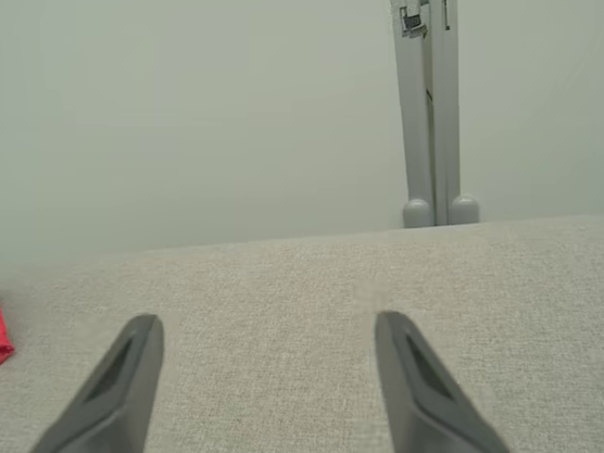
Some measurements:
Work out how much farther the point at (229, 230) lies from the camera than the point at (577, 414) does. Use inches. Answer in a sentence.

Along the optical axis, the point at (229, 230) is offset behind the point at (577, 414) by 25.8 in.

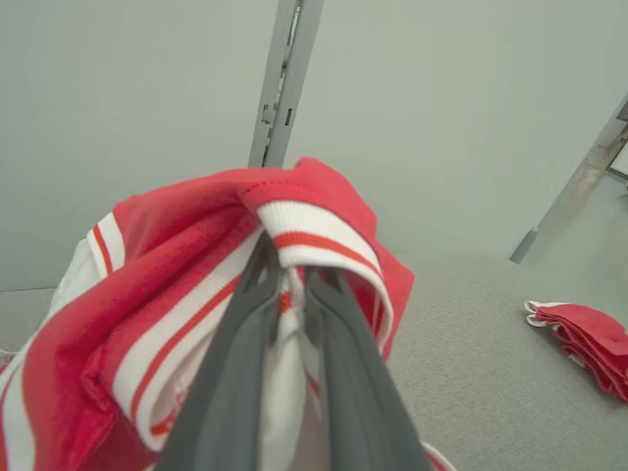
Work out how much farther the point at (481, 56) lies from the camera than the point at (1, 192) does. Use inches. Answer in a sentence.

Along the optical axis, the point at (481, 56) is offset behind the point at (1, 192) by 9.5 in.

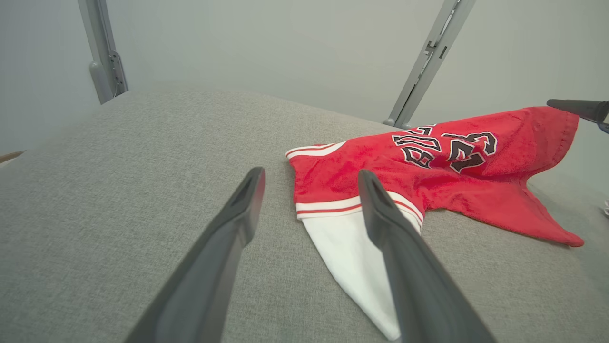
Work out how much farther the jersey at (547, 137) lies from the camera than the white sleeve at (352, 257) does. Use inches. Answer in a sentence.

Along the optical axis, the jersey at (547, 137) is offset behind the white sleeve at (352, 257) by 5.2 in.

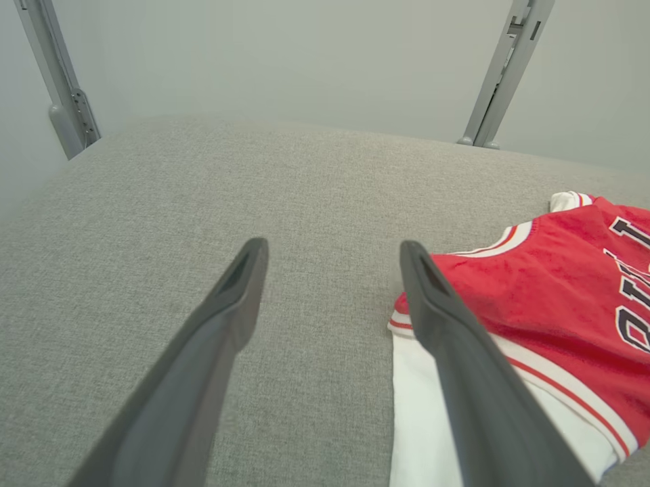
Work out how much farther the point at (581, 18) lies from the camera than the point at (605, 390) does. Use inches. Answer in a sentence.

Along the optical axis, the point at (581, 18) is offset behind the point at (605, 390) by 16.6 in.

